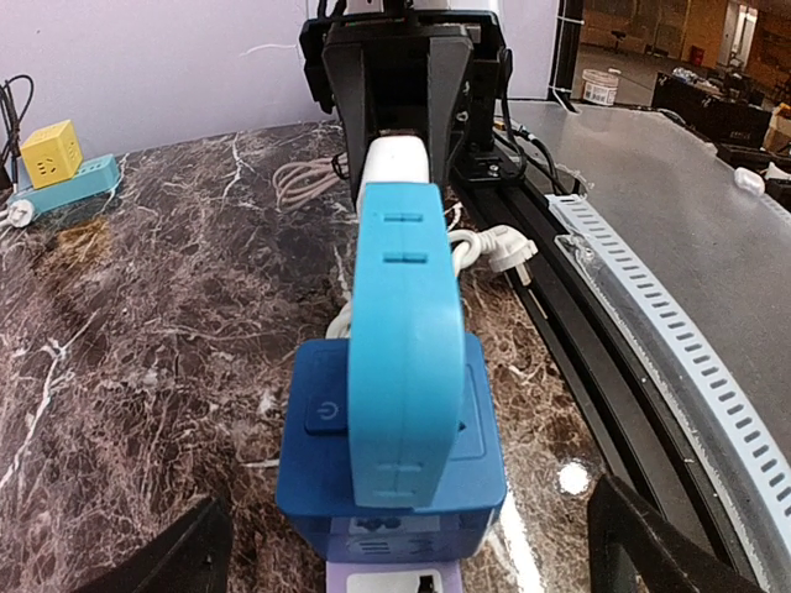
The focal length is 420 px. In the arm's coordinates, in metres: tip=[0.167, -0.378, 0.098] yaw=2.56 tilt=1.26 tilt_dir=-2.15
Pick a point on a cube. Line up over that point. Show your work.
Cube: pixel (389, 433)
Where the gripper would land: (395, 523)
Offset right in the picture ≈ -0.001 m
Offset up in the picture ≈ 0.000 m
Picture right, in the arm's axes = (cos(yaw), sin(yaw)) = (cos(2.56), sin(2.56)) = (-0.836, 0.549)
Picture up, in the arm's axes = (-sin(yaw), cos(yaw)) = (-0.549, -0.836)
Move = offset right × picture right + offset up × picture up = -0.001 × (-0.836, 0.549) + 0.000 × (-0.549, -0.836) = (0.001, -0.001) m
Goal = tip + move = (0.167, -0.378) + (0.001, -0.001) = (0.168, -0.379) m
Length of the move = √(0.001² + (-0.001)²) = 0.001 m
Already lined up (within 0.02 m)? 0.001 < 0.02, so yes
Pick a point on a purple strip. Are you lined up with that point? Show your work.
Purple strip: pixel (389, 578)
Where the gripper would land: (395, 523)
Offset right in the picture ≈ -0.002 m
Offset up in the picture ≈ -0.002 m
Picture right, in the arm's axes = (cos(yaw), sin(yaw)) = (cos(2.56), sin(2.56)) = (-0.836, 0.549)
Picture up, in the arm's axes = (-sin(yaw), cos(yaw)) = (-0.549, -0.836)
Move = offset right × picture right + offset up × picture up = -0.002 × (-0.836, 0.549) + (-0.002) × (-0.549, -0.836) = (0.003, 0.001) m
Goal = tip + move = (0.167, -0.378) + (0.003, 0.001) = (0.170, -0.377) m
Length of the move = √(0.003² + 0.001²) = 0.003 m
Lined up (within 0.02 m)? 0.003 < 0.02, so yes
